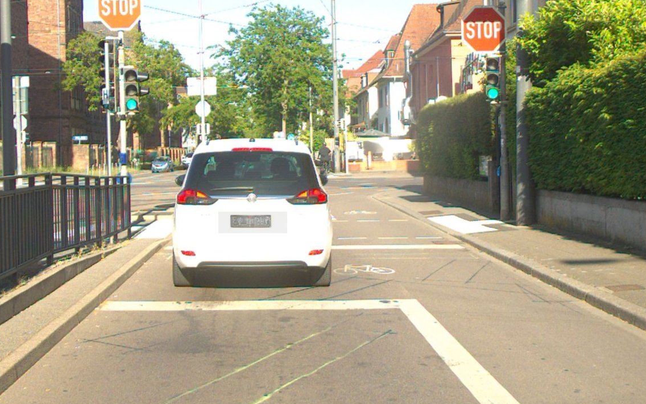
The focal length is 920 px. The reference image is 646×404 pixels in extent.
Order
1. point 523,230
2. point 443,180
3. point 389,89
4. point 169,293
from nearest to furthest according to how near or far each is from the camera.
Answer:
point 169,293
point 523,230
point 443,180
point 389,89

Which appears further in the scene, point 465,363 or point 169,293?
point 169,293

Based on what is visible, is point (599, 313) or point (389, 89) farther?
point (389, 89)

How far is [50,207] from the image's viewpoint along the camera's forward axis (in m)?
9.77

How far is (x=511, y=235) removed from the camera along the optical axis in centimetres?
1520

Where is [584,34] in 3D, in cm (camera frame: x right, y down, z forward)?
(418, -256, 1475)

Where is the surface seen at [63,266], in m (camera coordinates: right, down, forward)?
(-2.79, 0.66, 9.83)

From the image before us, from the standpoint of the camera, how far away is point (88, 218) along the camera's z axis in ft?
39.2

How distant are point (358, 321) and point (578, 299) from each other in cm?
261

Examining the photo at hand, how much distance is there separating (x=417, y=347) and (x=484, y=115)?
14.0m

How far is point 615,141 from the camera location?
12811 millimetres

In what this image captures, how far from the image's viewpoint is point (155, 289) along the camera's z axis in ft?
34.1

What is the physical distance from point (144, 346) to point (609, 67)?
8.11 meters

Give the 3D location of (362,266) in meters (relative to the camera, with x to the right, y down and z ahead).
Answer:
(0.53, 0.82, 12.40)

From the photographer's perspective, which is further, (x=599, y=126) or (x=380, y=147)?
(x=380, y=147)

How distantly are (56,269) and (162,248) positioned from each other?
451 centimetres

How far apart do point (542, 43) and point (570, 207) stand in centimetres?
281

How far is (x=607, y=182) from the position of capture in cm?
1322

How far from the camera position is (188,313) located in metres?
8.80

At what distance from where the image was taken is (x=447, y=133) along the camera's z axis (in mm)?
24636

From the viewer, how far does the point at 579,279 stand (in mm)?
10399

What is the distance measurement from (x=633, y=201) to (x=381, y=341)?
6277 millimetres

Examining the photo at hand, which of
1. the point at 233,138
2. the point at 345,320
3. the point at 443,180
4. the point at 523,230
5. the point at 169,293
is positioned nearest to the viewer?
the point at 345,320
